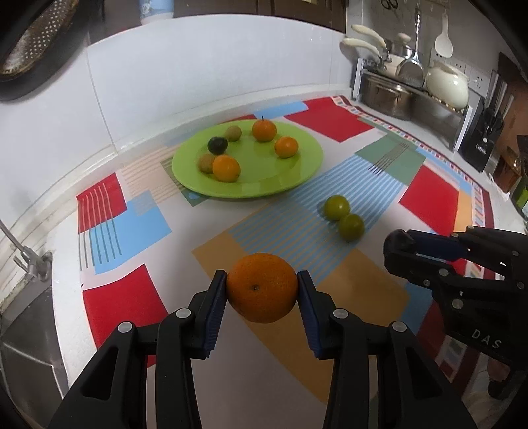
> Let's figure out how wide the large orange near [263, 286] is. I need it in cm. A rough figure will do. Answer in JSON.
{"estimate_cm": 4}
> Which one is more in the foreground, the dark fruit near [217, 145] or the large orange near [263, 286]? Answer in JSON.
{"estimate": "large orange"}
